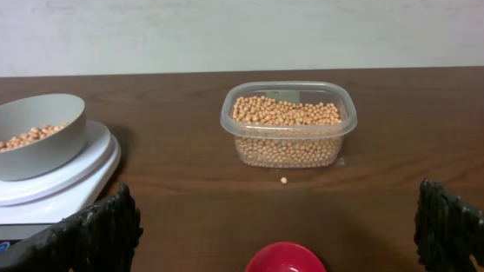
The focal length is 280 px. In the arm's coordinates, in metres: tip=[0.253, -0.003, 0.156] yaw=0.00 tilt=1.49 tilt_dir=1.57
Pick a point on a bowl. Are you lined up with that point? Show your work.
Bowl: pixel (26, 162)
Where the gripper would land if lowered vertically: below the picture
Error right in the picture ≈ -0.240 m
Error up in the picture ≈ 0.144 m
Picture right, in the arm's axes = (cos(yaw), sin(yaw)) = (cos(0.00), sin(0.00)) = (1.000, 0.000)
Picture up, in the arm's axes = (-sin(yaw), cos(yaw)) = (0.000, 1.000)
Move = error right × picture right + error up × picture up = -0.240 × (1.000, 0.000) + 0.144 × (0.000, 1.000) = (-0.240, 0.144) m
Goal = tip + move = (0.253, -0.003) + (-0.240, 0.144) = (0.013, 0.141) m
Length of the move = √((-0.240)² + 0.144²) = 0.280 m
Lined up (within 0.02 m)? 0.280 ≥ 0.02, so no
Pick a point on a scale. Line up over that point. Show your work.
Scale: pixel (37, 201)
Where the gripper would land if lowered vertically: below the picture
Error right in the picture ≈ -0.244 m
Error up in the picture ≈ 0.138 m
Picture right, in the arm's axes = (cos(yaw), sin(yaw)) = (cos(0.00), sin(0.00)) = (1.000, 0.000)
Picture up, in the arm's axes = (-sin(yaw), cos(yaw)) = (0.000, 1.000)
Move = error right × picture right + error up × picture up = -0.244 × (1.000, 0.000) + 0.138 × (0.000, 1.000) = (-0.244, 0.138) m
Goal = tip + move = (0.253, -0.003) + (-0.244, 0.138) = (0.009, 0.135) m
Length of the move = √((-0.244)² + 0.138²) = 0.280 m
Already lined up (within 0.02 m)? 0.280 ≥ 0.02, so no
